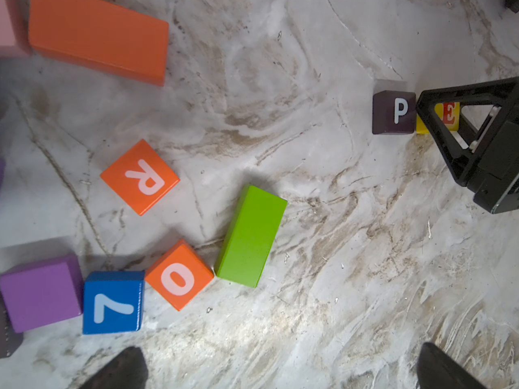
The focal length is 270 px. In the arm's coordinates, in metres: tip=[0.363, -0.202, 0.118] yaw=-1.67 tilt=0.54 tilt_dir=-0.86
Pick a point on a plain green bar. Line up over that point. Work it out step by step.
Plain green bar: at (254, 227)
Going straight down, the gripper lands at: (229, 273)
Error right in the image: about 0.016 m
Error up in the image: about 0.027 m
Image right, in the arm's axes = (cos(yaw), sin(yaw)) = (cos(-1.67), sin(-1.67)) = (-0.099, -0.995)
Image up, in the arm's axes = (-sin(yaw), cos(yaw)) = (0.995, -0.099)
Move = error right * image right + error up * image up = 0.016 * (-0.099, -0.995) + 0.027 * (0.995, -0.099) = (0.025, -0.019) m
Goal = tip + move = (0.363, -0.202) + (0.025, -0.019) = (0.388, -0.221) m
Distance to move = sqrt(0.025^2 + (-0.019)^2) = 0.031 m
Lined up before moving (within 0.02 m)? 0.031 >= 0.02, so no
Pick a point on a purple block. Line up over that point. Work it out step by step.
Purple block: at (40, 286)
Going straight down, the gripper lands at: (229, 273)
Error right in the image: about -0.099 m
Error up in the image: about 0.005 m (measured in the arm's xy plane; from this camera angle, the point appears below the landing spot)
Image right, in the arm's axes = (cos(yaw), sin(yaw)) = (cos(-1.67), sin(-1.67)) = (-0.099, -0.995)
Image up, in the arm's axes = (-sin(yaw), cos(yaw)) = (0.995, -0.099)
Move = error right * image right + error up * image up = -0.099 * (-0.099, -0.995) + 0.005 * (0.995, -0.099) = (0.015, 0.098) m
Goal = tip + move = (0.363, -0.202) + (0.015, 0.098) = (0.378, -0.104) m
Distance to move = sqrt(0.015^2 + 0.098^2) = 0.099 m
Lined up before moving (within 0.02 m)? 0.099 >= 0.02, so no
